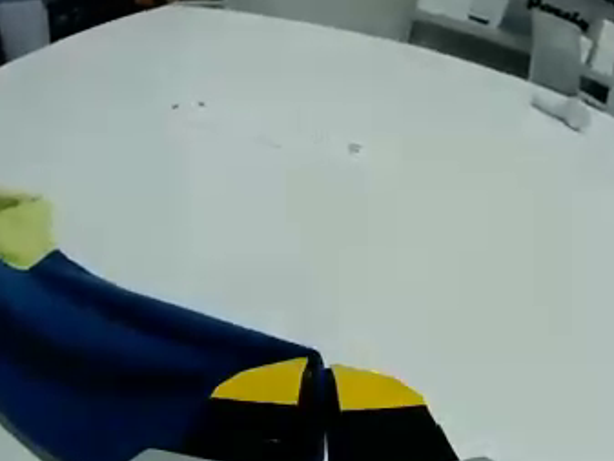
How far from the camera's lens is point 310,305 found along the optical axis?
0.260 m

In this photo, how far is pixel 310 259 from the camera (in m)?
0.291

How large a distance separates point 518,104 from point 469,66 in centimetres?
20.8

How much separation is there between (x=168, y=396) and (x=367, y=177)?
0.282m

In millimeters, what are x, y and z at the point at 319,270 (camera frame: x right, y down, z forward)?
(9, 30, 284)

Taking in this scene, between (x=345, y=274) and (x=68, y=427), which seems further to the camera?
(x=345, y=274)

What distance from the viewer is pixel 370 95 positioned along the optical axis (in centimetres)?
54.5

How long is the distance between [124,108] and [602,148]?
31.67 inches

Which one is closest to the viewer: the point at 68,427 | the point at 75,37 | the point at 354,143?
the point at 68,427

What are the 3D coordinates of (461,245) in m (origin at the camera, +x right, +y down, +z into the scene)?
(0.136, 0.015, 0.321)

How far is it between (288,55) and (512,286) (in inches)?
21.90

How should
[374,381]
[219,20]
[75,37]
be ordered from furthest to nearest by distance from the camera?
[219,20] → [75,37] → [374,381]

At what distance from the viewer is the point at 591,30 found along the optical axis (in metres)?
1.509

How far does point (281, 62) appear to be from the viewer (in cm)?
61.4

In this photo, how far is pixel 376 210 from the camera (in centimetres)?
34.5

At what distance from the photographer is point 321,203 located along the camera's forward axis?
342 mm

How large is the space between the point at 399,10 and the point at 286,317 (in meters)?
2.494

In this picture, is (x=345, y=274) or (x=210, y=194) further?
(x=210, y=194)

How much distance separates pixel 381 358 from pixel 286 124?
30.5 centimetres

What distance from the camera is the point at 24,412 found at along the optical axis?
150 millimetres

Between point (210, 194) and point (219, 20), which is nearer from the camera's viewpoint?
point (210, 194)

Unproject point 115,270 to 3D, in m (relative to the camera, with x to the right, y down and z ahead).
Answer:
(-0.139, 0.032, 0.255)

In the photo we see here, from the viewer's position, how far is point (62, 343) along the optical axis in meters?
0.177
